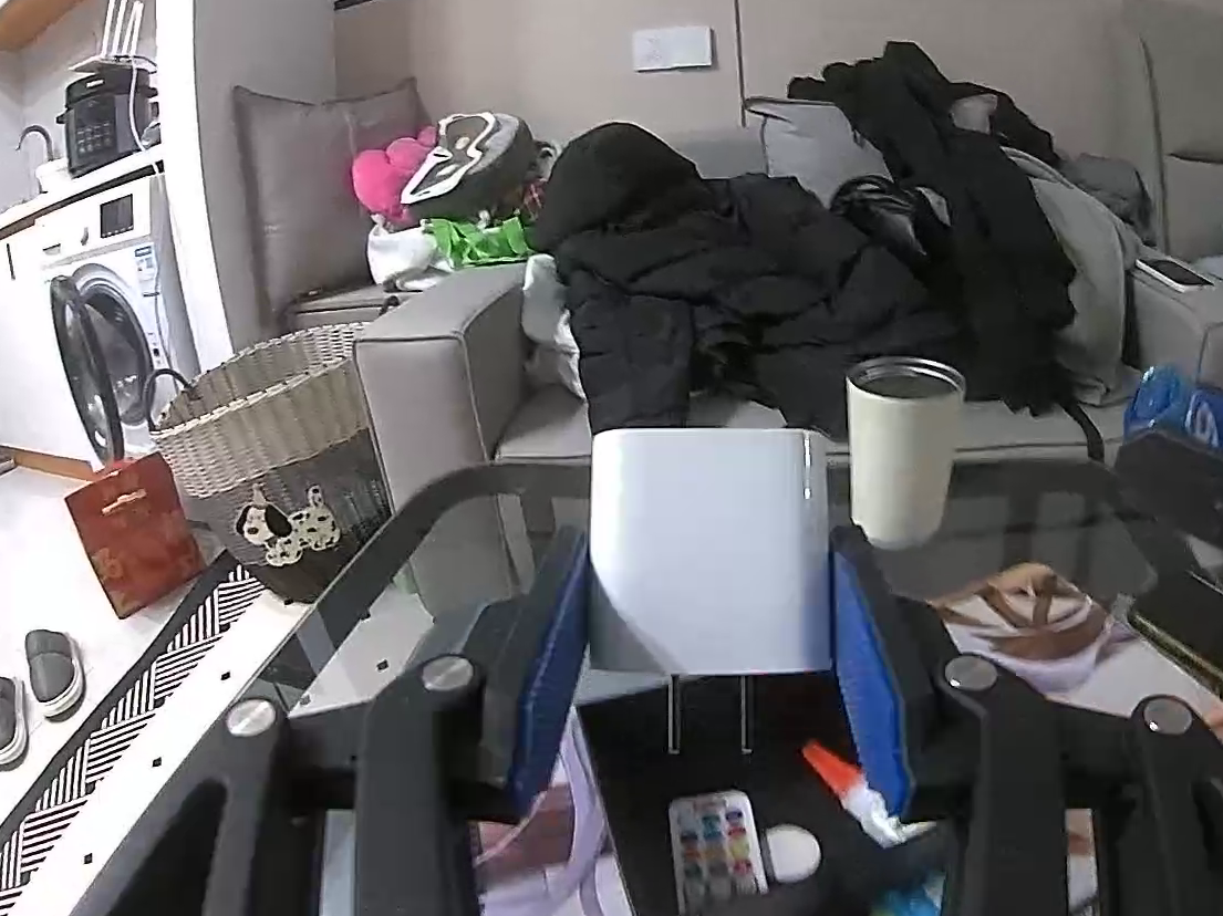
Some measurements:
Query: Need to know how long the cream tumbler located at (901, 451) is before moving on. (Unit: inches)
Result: 5.7 inches
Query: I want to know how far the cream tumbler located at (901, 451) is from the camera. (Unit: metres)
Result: 0.460 metres
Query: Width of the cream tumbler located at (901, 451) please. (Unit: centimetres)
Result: 7.8 centimetres
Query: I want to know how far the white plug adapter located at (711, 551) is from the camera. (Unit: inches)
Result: 4.3 inches
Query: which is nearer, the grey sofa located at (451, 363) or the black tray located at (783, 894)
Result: the black tray
